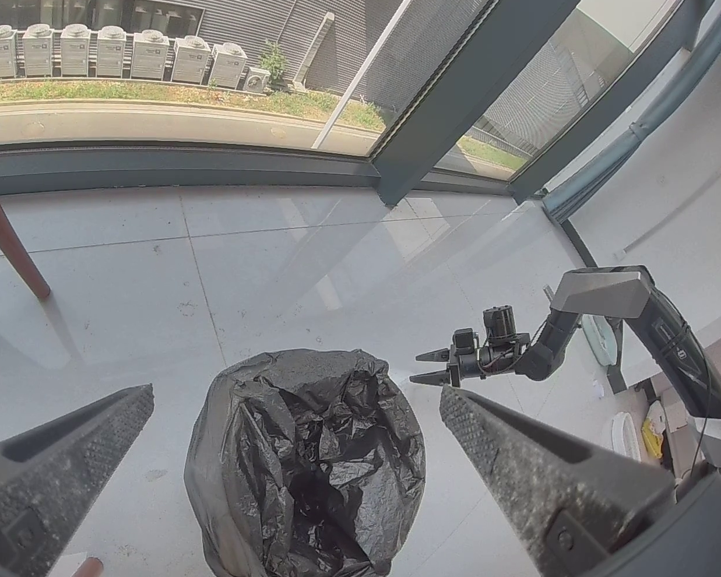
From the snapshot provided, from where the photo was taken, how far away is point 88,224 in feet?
1.329

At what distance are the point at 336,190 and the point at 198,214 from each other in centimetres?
44.5

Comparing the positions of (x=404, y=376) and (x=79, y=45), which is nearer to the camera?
(x=79, y=45)

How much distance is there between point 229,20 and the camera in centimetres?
37.6

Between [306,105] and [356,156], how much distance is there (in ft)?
1.025

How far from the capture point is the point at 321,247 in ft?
2.424

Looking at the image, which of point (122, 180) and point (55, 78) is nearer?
point (55, 78)

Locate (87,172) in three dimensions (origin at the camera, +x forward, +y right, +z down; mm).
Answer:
(389, -504, -209)

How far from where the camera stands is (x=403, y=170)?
91.9 centimetres

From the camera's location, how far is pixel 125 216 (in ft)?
1.510

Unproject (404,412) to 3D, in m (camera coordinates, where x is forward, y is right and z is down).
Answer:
(0.355, 0.054, 0.145)

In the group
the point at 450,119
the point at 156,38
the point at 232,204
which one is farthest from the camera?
the point at 450,119

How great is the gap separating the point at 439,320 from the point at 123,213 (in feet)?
2.743

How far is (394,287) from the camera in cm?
83.7

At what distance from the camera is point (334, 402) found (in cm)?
31.9

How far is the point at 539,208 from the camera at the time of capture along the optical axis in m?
2.508

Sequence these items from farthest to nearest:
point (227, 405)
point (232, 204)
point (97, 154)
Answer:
point (232, 204) > point (97, 154) > point (227, 405)

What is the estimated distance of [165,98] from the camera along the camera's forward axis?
441mm

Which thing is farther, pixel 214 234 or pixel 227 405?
pixel 214 234

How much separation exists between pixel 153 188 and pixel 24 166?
27.4 cm

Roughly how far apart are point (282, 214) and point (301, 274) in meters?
0.170

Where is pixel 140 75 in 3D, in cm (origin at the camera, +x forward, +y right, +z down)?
(36.9, -38.7, -38.8)

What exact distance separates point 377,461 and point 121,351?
39.9 cm
